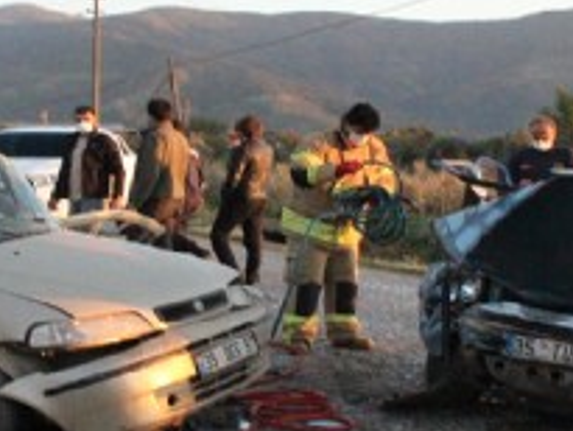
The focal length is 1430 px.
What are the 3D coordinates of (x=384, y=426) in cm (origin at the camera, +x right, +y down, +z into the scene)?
(52, 112, 763)

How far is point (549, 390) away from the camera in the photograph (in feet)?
23.7

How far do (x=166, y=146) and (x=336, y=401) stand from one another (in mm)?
3777

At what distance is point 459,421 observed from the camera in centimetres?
778

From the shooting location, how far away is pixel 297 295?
32.7 ft

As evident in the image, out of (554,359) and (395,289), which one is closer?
(554,359)

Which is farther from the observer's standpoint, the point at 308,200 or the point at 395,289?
the point at 395,289

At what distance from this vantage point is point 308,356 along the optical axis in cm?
976

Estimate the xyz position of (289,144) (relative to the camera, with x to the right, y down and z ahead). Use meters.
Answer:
(0.10, -2.83, 56.75)

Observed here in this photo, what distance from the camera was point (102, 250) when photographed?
762cm

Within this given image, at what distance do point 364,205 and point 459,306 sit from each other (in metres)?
2.01

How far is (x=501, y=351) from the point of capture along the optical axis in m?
7.34

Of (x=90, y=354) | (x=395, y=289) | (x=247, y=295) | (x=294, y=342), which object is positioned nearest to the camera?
(x=90, y=354)

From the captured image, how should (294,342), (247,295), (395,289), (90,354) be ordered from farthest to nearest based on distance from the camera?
(395,289), (294,342), (247,295), (90,354)

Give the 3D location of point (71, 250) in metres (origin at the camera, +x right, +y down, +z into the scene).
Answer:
(-1.15, 0.19, 7.56)

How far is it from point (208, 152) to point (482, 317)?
146 ft

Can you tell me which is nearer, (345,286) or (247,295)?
(247,295)

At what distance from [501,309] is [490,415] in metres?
0.79

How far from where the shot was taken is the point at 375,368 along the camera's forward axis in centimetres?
942

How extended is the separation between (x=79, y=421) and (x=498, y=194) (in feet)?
11.4

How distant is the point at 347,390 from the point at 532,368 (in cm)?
166

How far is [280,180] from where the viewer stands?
32.1m

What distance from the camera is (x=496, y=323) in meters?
7.39
